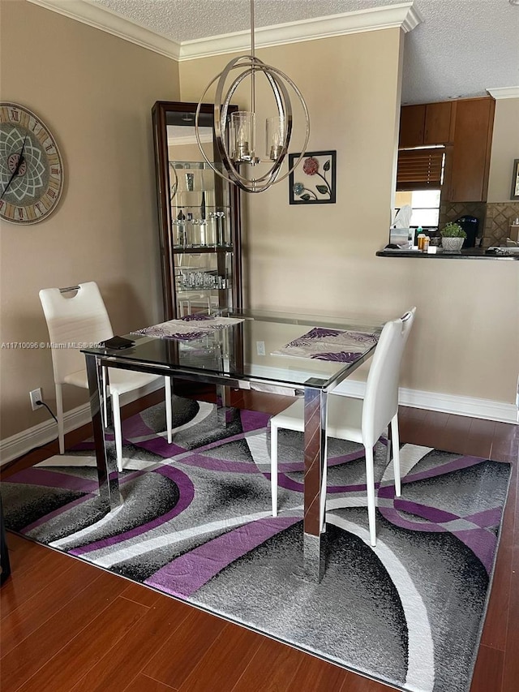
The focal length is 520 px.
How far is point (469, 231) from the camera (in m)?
5.738
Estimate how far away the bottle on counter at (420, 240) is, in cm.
379.7
